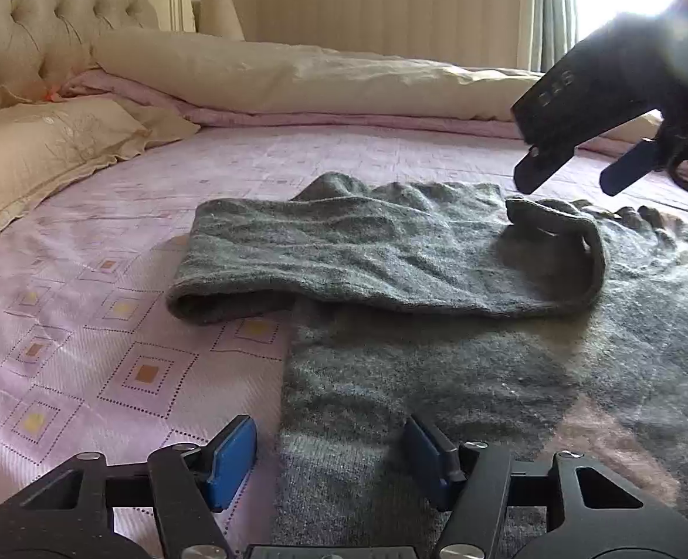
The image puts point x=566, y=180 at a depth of 45.6cm.
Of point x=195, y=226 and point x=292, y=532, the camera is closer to point x=292, y=532.
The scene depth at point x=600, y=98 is 15.5cm.
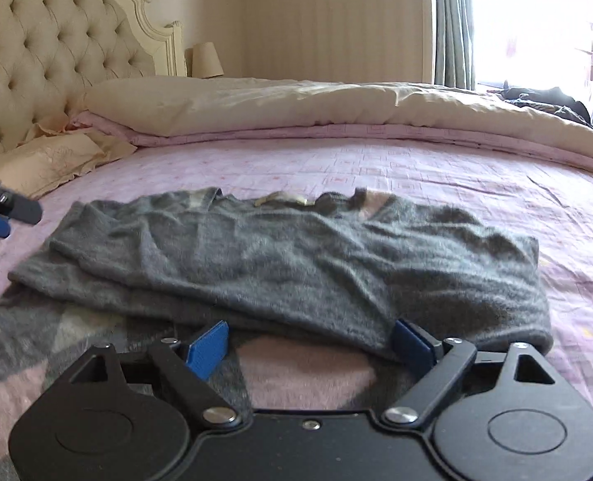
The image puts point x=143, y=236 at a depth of 24.1cm.
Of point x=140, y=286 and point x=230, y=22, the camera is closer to point x=140, y=286.
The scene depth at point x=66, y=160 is 59.3cm.
